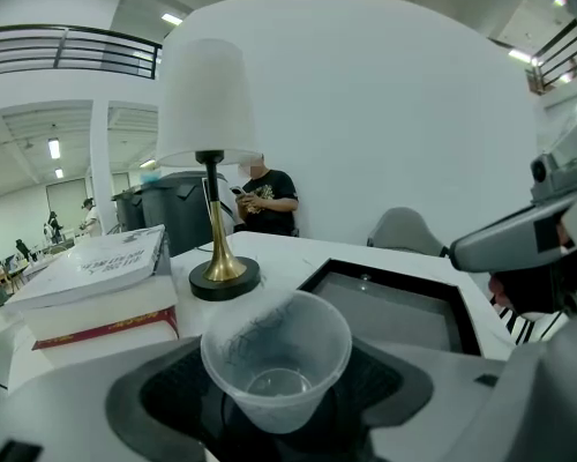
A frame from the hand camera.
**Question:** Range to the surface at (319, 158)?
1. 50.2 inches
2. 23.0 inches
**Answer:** 1. 50.2 inches

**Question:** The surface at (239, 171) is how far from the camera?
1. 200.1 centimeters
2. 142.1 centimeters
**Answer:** 2. 142.1 centimeters

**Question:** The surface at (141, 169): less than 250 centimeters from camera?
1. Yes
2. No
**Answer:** 2. No

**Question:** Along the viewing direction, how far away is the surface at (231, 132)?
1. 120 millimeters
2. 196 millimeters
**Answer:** 2. 196 millimeters

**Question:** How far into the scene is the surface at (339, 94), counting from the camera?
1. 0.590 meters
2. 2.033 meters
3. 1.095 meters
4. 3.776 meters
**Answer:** 3. 1.095 meters

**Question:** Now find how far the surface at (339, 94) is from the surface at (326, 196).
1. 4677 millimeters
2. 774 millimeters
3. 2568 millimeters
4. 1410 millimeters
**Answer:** 2. 774 millimeters

